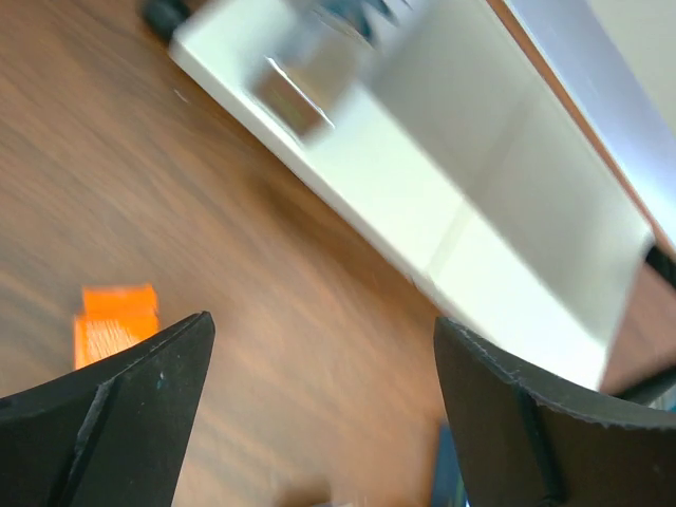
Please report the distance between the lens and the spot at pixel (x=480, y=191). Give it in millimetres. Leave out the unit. 346
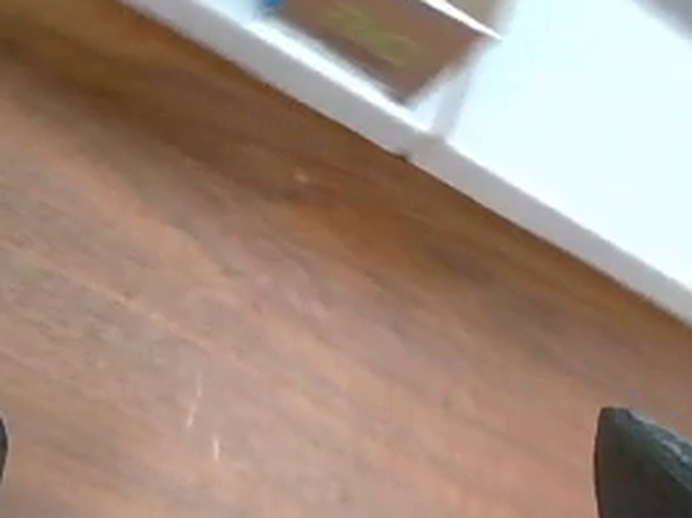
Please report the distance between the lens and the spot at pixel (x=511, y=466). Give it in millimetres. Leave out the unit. 314
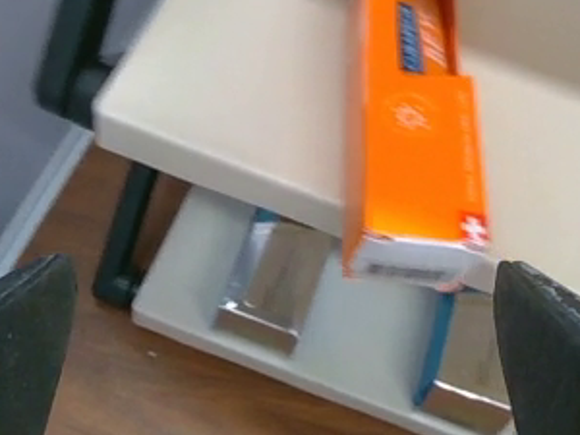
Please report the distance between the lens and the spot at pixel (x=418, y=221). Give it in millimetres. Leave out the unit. 214
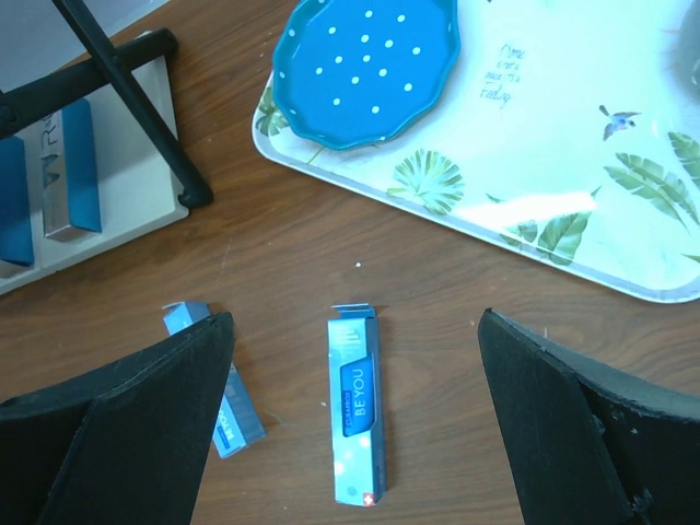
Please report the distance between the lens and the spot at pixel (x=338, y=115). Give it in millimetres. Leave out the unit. 428
